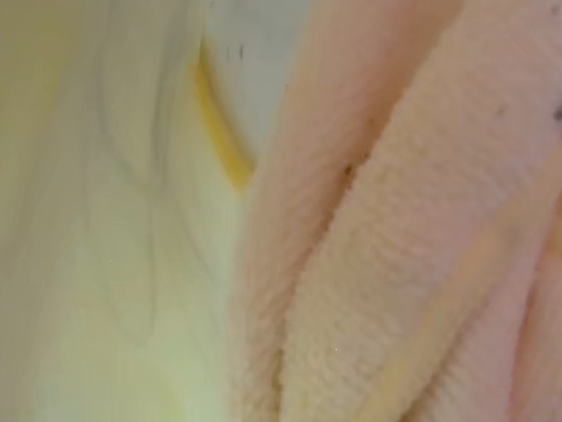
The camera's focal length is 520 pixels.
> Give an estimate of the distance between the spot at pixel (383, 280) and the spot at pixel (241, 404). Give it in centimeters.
2.8 centimetres
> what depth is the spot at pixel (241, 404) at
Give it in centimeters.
7.7 centimetres
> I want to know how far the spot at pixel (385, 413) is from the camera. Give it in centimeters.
6.8 centimetres
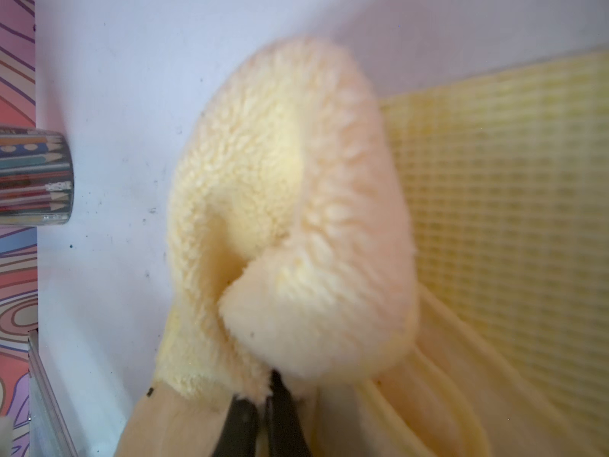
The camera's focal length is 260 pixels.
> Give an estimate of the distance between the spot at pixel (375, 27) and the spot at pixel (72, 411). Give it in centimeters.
41.3 centimetres
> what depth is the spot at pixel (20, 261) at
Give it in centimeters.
31.3 centimetres
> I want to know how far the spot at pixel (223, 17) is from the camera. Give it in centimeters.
9.8 centimetres
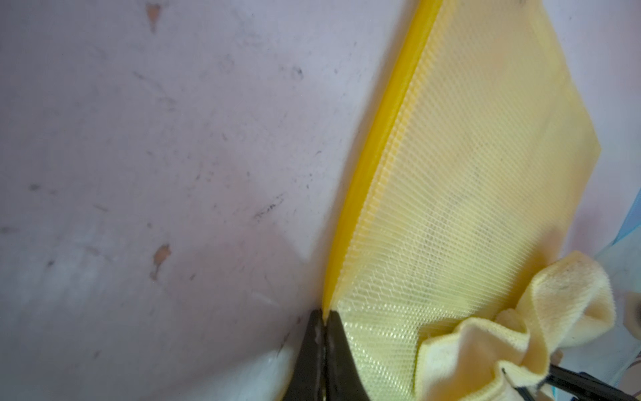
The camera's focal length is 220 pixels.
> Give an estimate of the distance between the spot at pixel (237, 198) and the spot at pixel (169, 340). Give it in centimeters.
4.8 centimetres
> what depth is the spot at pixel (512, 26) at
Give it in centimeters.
11.1 centimetres
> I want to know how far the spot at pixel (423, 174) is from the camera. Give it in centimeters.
10.0 centimetres
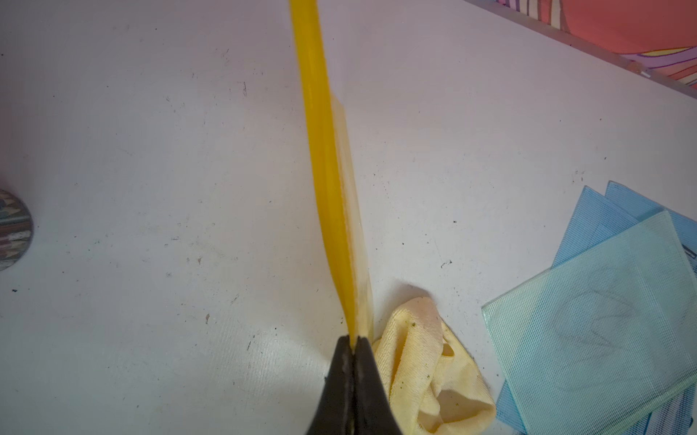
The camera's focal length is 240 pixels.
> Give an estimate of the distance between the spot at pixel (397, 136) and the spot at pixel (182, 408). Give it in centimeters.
39.7 centimetres
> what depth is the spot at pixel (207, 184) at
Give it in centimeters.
28.6 centimetres
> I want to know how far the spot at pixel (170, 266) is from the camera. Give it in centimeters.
27.7 centimetres
